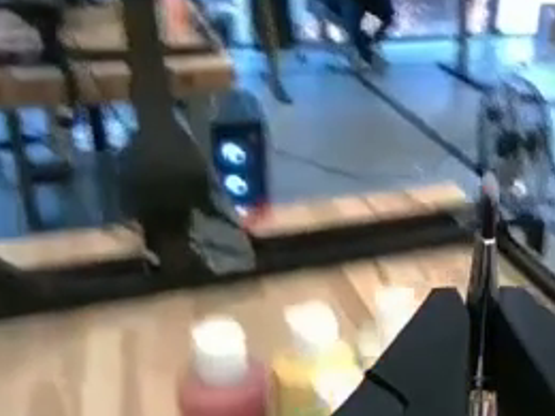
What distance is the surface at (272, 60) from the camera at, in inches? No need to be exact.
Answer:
189
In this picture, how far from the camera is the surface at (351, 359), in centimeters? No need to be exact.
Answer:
41
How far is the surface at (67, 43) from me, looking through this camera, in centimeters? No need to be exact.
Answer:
177
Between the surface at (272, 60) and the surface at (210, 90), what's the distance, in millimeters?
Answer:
3162
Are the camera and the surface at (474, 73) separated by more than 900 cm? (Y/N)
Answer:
N
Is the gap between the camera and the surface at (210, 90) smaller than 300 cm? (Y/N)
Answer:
Y
